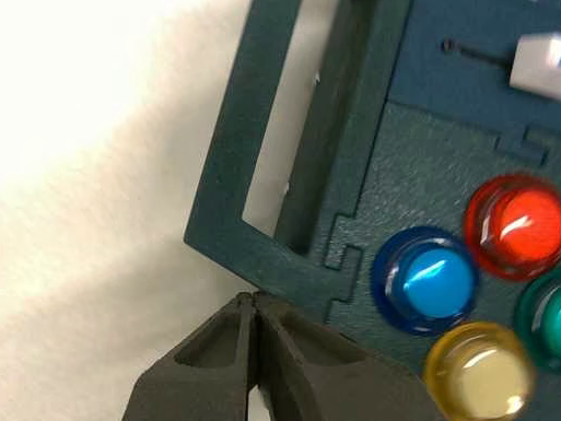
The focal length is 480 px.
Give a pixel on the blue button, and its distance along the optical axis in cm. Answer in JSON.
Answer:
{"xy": [428, 281], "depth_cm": 16.4}

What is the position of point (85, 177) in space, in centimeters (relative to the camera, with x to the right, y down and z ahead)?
(-9.2, -1.6, 21.6)

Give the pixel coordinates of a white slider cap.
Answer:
[554,61]

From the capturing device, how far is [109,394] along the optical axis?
0.696 ft

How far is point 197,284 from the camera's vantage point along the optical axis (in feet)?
0.732

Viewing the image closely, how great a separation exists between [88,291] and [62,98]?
0.302 feet

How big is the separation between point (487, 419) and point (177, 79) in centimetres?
18.9

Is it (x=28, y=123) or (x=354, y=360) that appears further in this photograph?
(x=28, y=123)

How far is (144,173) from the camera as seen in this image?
22.1 cm

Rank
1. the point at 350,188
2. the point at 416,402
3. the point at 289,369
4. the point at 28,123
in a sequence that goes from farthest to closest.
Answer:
the point at 28,123 > the point at 350,188 > the point at 289,369 > the point at 416,402

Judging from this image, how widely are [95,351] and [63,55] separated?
0.142 meters

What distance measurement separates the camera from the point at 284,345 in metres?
0.100

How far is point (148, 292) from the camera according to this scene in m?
0.219

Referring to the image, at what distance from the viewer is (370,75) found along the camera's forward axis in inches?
6.88

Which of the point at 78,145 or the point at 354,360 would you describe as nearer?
the point at 354,360

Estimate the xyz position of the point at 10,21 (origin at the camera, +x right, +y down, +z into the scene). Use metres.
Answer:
(-0.127, -0.090, 0.212)

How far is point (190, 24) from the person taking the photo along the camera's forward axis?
23.0 cm

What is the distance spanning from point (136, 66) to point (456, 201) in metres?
0.155

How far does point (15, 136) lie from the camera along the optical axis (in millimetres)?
210
